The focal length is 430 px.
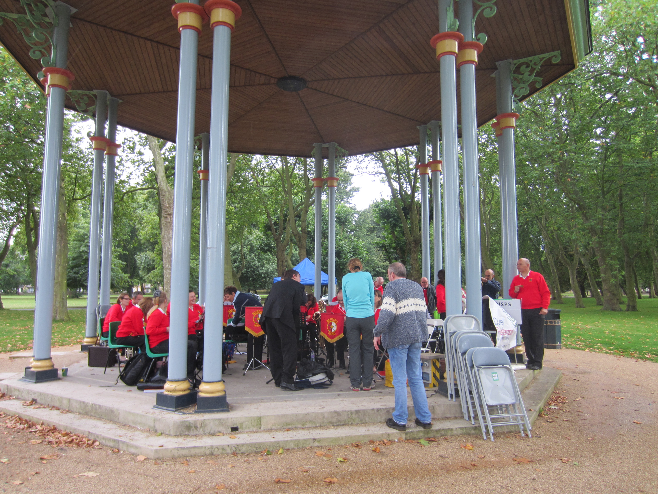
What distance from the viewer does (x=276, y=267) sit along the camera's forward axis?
36781 mm

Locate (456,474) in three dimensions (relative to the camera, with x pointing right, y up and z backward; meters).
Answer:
(1.07, -1.90, -3.62)

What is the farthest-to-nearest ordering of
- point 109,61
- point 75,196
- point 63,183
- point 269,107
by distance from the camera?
point 75,196 → point 63,183 → point 269,107 → point 109,61

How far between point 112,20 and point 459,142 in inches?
643

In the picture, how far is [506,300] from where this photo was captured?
22.2 feet

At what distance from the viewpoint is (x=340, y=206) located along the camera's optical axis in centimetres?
3547

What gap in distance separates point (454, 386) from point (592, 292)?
100 feet

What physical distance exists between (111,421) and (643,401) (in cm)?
697

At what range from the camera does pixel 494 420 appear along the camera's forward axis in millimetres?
4840

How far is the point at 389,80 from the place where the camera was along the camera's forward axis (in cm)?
873

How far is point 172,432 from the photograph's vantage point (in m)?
4.20

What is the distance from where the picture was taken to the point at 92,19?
6676 mm

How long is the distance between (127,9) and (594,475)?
7.95m

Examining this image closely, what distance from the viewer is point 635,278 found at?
32844mm

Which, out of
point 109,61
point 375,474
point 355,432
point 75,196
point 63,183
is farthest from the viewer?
point 75,196

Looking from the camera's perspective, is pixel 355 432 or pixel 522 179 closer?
pixel 355 432

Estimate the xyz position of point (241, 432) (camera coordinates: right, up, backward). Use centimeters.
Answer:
(-87, -184, -430)

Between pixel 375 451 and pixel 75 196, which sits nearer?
pixel 375 451

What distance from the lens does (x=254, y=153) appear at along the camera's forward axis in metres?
12.8

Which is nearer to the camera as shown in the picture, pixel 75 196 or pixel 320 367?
pixel 320 367

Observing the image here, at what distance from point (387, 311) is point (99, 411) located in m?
3.40

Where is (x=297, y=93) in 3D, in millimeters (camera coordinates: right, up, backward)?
(-681, 3344, -9484)

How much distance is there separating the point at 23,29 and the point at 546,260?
1638 inches
